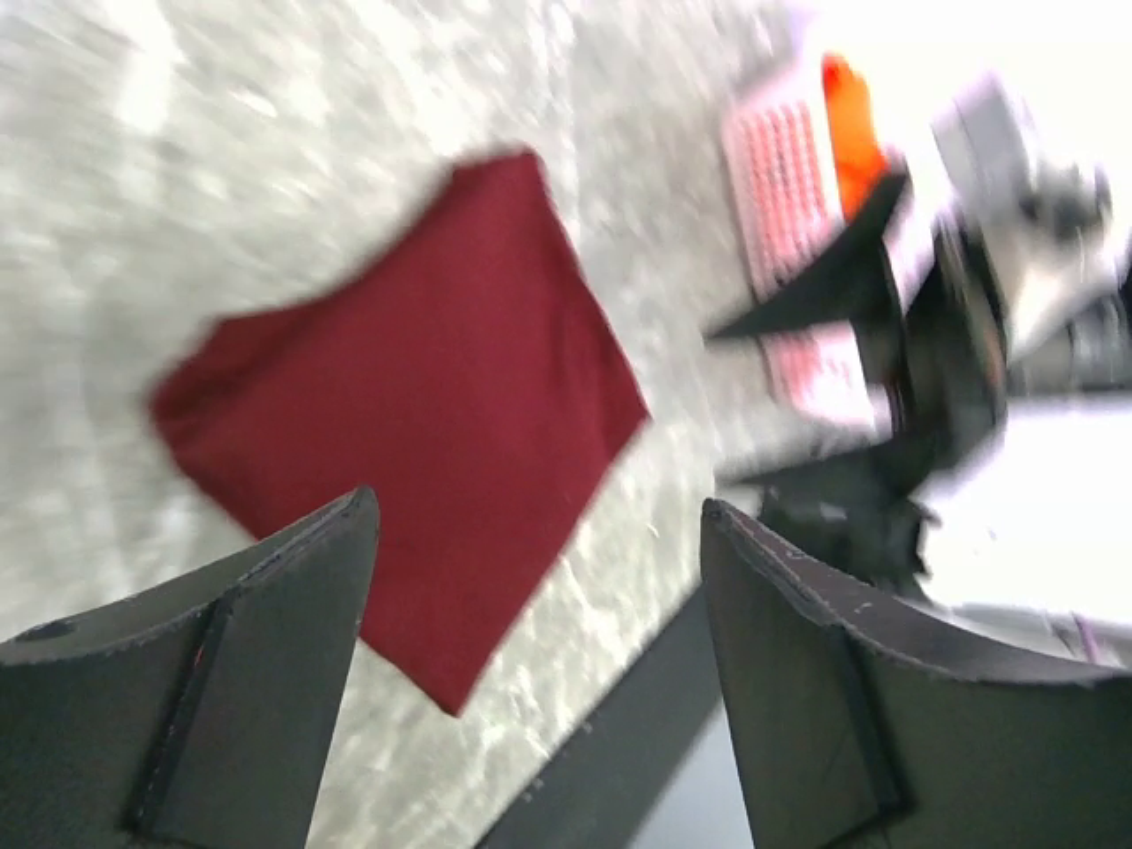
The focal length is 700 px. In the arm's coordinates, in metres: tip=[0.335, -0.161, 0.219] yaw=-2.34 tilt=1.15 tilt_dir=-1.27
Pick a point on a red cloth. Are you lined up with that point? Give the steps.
Red cloth: at (457, 381)
Going straight down, the gripper lands at: (196, 481)
Gap right in the picture ≈ 0.134 m
Gap up in the picture ≈ 0.054 m
Picture right, in the arm's axes = (cos(yaw), sin(yaw)) = (cos(-2.34), sin(-2.34)) = (-0.696, -0.718)
Picture up, in the arm's axes = (-sin(yaw), cos(yaw)) = (0.718, -0.696)
Move = gap right · picture right + gap up · picture up = 0.134 · (-0.696, -0.718) + 0.054 · (0.718, -0.696) = (-0.054, -0.134) m
New position = tip + move = (0.335, -0.161) + (-0.054, -0.134) = (0.281, -0.295) m
Distance to move = √((-0.054)² + (-0.134)²) = 0.144 m
Lined up (within 0.02 m)? 0.144 ≥ 0.02, so no
